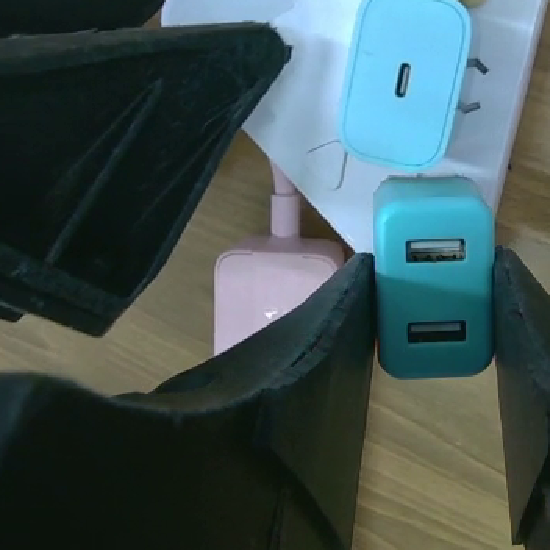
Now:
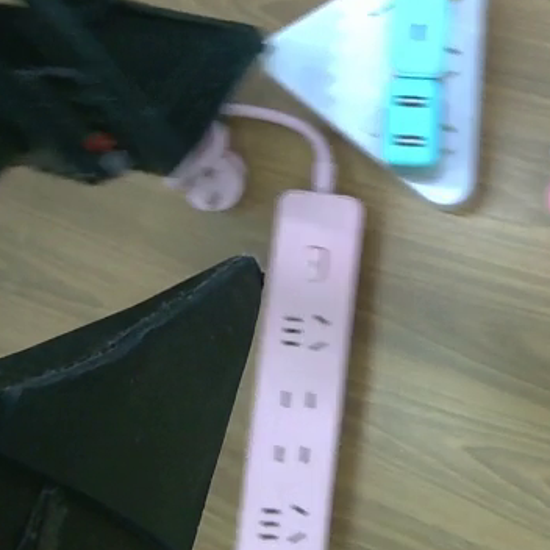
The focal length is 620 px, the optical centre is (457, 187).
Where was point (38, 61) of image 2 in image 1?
out of view
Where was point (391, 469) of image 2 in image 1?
out of view
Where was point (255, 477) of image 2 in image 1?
out of view
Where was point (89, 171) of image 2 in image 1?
moved
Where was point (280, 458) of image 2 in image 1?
out of view
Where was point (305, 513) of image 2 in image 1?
out of view
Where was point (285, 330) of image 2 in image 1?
hidden
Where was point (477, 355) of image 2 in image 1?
hidden
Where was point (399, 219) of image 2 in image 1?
hidden
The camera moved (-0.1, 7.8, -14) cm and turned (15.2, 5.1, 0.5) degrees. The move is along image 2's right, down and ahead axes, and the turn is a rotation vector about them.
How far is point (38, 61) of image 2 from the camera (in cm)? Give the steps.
Same point in image 1: out of view, so can't triangulate
Depth ≈ 21.6 cm
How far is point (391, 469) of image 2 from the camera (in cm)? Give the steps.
Same point in image 1: out of view, so can't triangulate
Depth ≈ 33.5 cm
